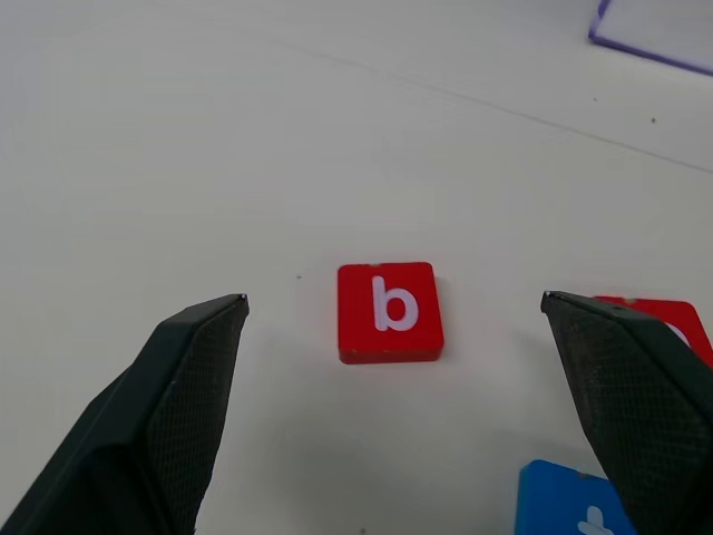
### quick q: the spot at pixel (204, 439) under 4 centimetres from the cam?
No

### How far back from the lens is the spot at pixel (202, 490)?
~7.4 centimetres

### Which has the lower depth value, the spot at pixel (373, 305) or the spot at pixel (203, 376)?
The spot at pixel (203, 376)

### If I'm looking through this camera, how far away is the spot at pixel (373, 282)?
~14.6 centimetres

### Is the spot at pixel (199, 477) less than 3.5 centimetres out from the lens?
No

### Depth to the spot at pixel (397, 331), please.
~13.6 centimetres

